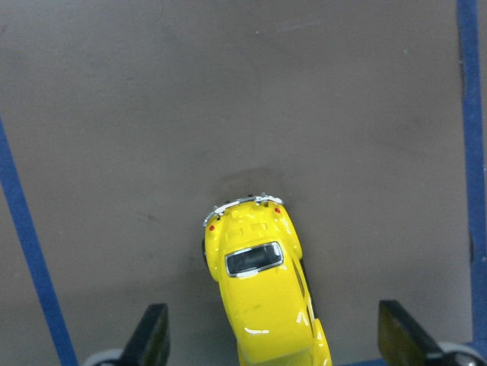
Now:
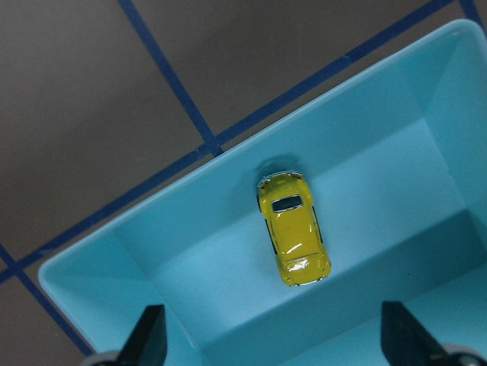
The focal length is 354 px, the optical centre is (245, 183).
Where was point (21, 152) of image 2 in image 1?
out of view
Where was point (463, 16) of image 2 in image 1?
out of view
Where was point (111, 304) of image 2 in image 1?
out of view
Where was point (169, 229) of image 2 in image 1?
out of view
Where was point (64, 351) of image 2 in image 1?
out of view
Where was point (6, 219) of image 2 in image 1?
out of view
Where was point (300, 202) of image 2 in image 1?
moved
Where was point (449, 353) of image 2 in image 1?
on the gripper
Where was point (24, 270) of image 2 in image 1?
out of view
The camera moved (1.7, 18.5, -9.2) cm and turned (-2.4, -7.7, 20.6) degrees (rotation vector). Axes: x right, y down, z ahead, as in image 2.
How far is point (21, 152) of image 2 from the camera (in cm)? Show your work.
Same point in image 1: out of view, so can't triangulate
Depth ≈ 32.9 cm
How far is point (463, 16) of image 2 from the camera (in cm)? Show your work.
Same point in image 1: out of view, so can't triangulate
Depth ≈ 28.4 cm
